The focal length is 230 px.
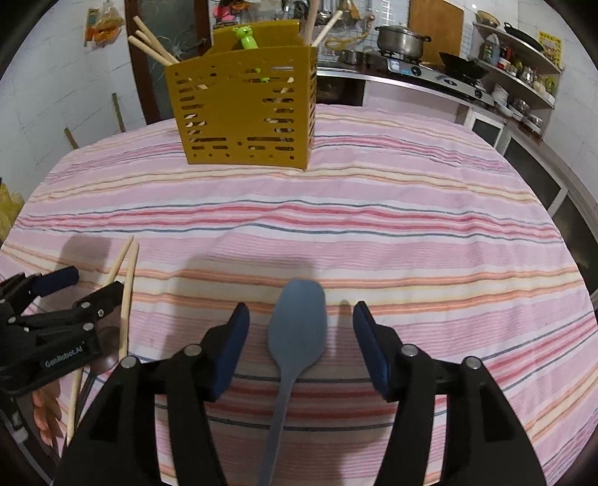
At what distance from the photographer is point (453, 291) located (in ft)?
0.453

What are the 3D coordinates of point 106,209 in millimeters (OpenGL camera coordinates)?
(-230, 43, -199)

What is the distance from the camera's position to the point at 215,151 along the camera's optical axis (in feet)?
0.769

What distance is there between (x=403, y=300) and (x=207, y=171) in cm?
22.7

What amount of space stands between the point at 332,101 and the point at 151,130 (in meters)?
0.861

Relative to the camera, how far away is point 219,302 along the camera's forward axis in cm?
13.9

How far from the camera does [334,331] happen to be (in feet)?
0.420

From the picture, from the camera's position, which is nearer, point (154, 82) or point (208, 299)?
point (208, 299)

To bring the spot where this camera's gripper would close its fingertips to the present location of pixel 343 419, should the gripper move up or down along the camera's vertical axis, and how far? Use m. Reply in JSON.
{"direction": "down", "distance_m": 0.055}

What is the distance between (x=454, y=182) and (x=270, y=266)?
232 millimetres

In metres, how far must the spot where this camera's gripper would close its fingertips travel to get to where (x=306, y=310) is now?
0.005

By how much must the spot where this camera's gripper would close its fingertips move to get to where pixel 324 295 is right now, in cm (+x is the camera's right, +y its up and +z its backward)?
(1.5, 0.5, -1.3)

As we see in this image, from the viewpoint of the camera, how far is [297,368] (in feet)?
0.366

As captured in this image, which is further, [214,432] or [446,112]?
[446,112]

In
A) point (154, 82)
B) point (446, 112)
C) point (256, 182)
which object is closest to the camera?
point (256, 182)

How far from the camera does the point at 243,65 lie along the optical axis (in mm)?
156

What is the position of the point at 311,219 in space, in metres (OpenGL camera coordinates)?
(0.009, 0.021, -0.181)

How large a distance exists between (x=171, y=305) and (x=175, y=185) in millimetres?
141

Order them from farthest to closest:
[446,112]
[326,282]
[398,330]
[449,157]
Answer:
[446,112], [449,157], [326,282], [398,330]

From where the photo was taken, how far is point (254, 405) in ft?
0.327

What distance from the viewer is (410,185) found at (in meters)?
0.212

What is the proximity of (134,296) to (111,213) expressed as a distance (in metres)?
0.130

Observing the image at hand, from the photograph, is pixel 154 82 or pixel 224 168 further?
pixel 154 82

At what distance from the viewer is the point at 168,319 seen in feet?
0.421

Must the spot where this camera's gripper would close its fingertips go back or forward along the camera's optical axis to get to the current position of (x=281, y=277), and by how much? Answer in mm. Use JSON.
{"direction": "forward", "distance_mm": 21}

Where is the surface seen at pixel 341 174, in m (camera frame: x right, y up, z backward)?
(0.042, 0.071, -0.221)

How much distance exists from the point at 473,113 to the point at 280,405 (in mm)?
1369
